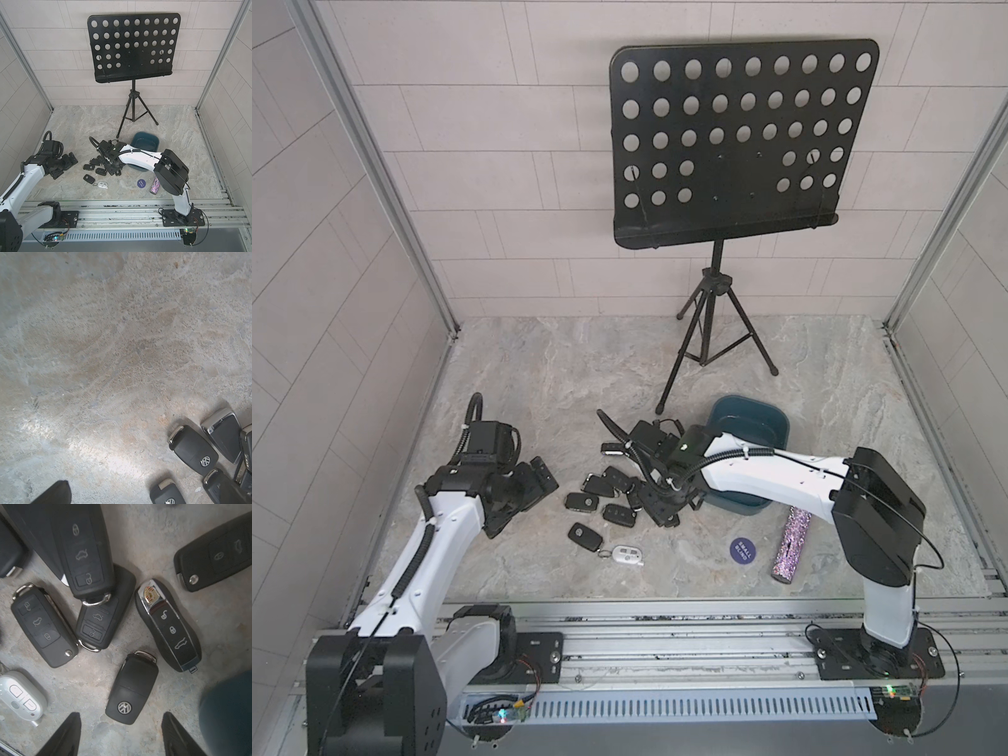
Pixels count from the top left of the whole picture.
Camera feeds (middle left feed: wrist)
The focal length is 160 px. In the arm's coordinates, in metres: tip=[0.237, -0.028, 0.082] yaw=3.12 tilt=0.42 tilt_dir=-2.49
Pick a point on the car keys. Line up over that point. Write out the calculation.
Car keys: pixel (193, 449)
Spot straight below the gripper: (121, 432)
Error right in the image ≈ 0.075 m
Error up in the image ≈ -0.023 m
Image right, in the arm's axes = (cos(yaw), sin(yaw)) = (cos(3.12), sin(3.12)) = (-1.000, 0.022)
Image up, in the arm's axes = (-sin(yaw), cos(yaw)) = (-0.022, -1.000)
Move = error right × image right + error up × image up = 0.075 × (-1.000, 0.022) + (-0.023) × (-0.022, -1.000) = (-0.074, 0.025) m
New position = tip + move = (0.237, -0.028) + (-0.074, 0.025) = (0.163, -0.003) m
Distance to move = √((-0.074)² + 0.025²) = 0.078 m
Lined up already (within 0.02 m)? 0.078 ≥ 0.02, so no
